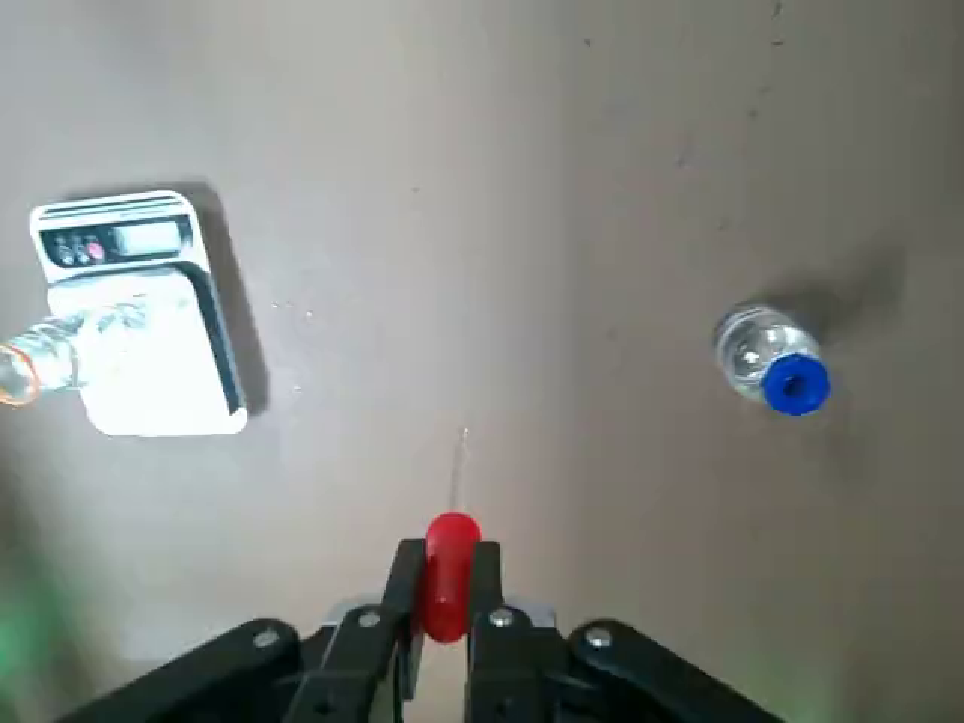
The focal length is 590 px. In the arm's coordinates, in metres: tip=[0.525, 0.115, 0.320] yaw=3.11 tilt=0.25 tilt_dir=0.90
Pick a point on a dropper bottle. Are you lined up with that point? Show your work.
Dropper bottle: at (773, 362)
Where the gripper would land: (452, 568)
Offset right in the image ≈ 0.148 m
Offset up in the image ≈ -0.008 m (measured in the arm's xy plane; from this camera angle, the point appears above the landing spot)
Image right, in the arm's axes = (cos(yaw), sin(yaw)) = (cos(3.11), sin(3.11)) = (-1.000, 0.032)
Image up, in the arm's axes = (-sin(yaw), cos(yaw)) = (-0.032, -1.000)
Move = offset right * image right + offset up * image up = 0.148 * (-1.000, 0.032) + (-0.008) * (-0.032, -1.000) = (-0.148, 0.013) m
New position = tip + move = (0.525, 0.115) + (-0.148, 0.013) = (0.377, 0.128) m
Distance to move = sqrt((-0.148)^2 + 0.013^2) = 0.149 m
Lined up (within 0.02 m)? 0.149 >= 0.02, so no
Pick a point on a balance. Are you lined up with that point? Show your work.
Balance: at (143, 309)
Where the gripper would land: (452, 568)
Offset right in the image ≈ -0.312 m
Offset up in the image ≈ 0.000 m
Image right, in the arm's axes = (cos(yaw), sin(yaw)) = (cos(3.11), sin(3.11)) = (-1.000, 0.032)
Image up, in the arm's axes = (-sin(yaw), cos(yaw)) = (-0.032, -1.000)
Move = offset right * image right + offset up * image up = -0.312 * (-1.000, 0.032) + 0.000 * (-0.032, -1.000) = (0.312, -0.010) m
New position = tip + move = (0.525, 0.115) + (0.312, -0.010) = (0.837, 0.105) m
Distance to move = sqrt(0.312^2 + (-0.010)^2) = 0.312 m
Lined up (within 0.02 m)? 0.312 >= 0.02, so no
